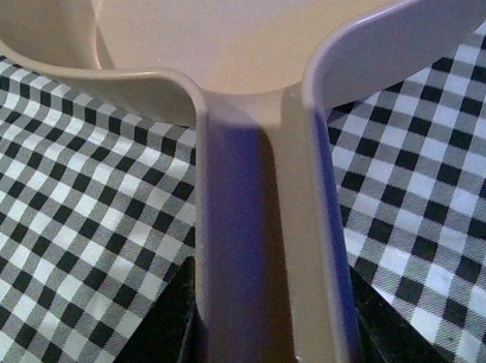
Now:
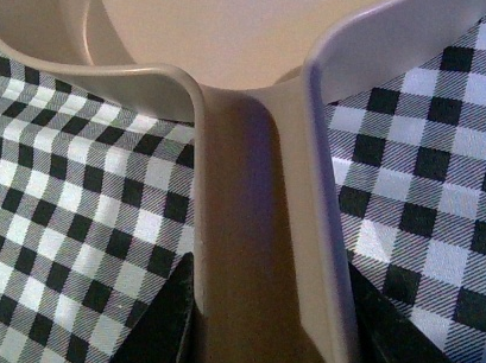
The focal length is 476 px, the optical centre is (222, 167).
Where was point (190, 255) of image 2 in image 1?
on the gripper
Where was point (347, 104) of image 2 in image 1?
hidden
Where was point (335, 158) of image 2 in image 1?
hidden
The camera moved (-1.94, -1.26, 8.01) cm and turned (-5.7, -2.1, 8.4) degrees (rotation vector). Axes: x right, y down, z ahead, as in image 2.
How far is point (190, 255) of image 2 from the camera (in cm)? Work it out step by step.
Same point in image 1: it moves with the camera, so can't triangulate
Depth ~ 9.7 cm
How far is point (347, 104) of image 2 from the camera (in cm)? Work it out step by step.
Same point in image 1: hidden, so can't triangulate
Depth ~ 17.0 cm
